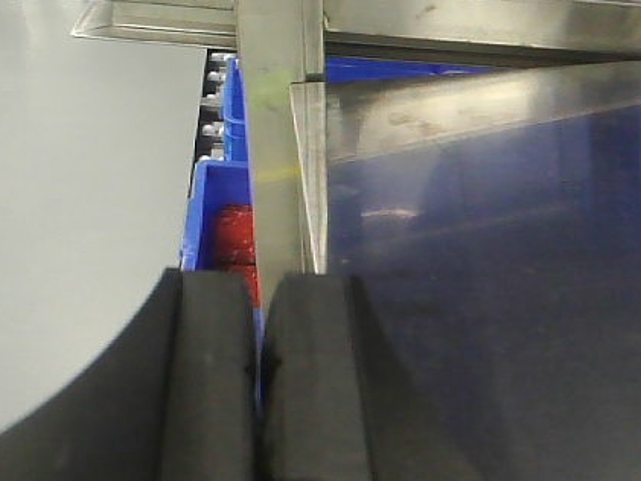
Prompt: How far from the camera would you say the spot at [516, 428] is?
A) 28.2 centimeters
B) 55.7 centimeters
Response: A) 28.2 centimeters

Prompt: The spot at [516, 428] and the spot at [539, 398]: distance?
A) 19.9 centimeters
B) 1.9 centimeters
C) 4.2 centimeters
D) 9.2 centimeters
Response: B) 1.9 centimeters

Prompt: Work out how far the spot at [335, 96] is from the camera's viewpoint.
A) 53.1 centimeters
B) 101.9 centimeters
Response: A) 53.1 centimeters

